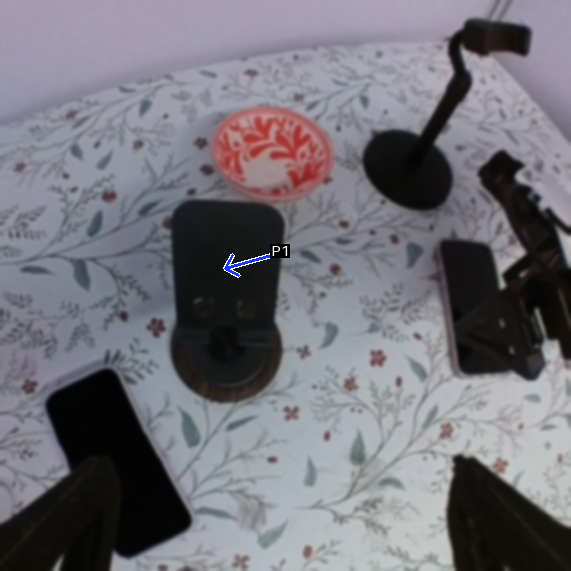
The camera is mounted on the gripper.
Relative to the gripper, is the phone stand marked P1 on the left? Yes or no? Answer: yes
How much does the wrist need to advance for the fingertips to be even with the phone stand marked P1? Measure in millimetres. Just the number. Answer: 169
